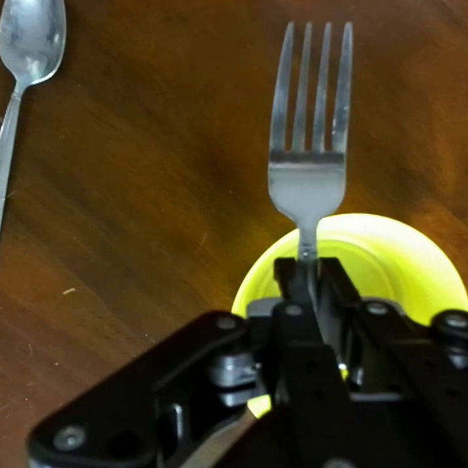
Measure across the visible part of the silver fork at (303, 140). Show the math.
Actual size ≈ 2.8 cm
Edge pixels: (270, 139), (347, 143)
Apparent size = sqrt((347 - 270)^2 + (143 - 139)^2) = 77 px
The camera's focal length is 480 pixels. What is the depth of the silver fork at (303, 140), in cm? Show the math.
Depth = focal length * actual size / apparent size = 480 * 2.8 / 77 = 17.5 cm
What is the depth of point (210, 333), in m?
0.115
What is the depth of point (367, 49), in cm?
26.2
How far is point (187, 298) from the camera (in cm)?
27.0
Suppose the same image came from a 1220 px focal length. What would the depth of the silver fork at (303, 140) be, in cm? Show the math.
Depth = focal length * actual size / apparent size = 1220 * 2.8 / 77 = 44.4 cm
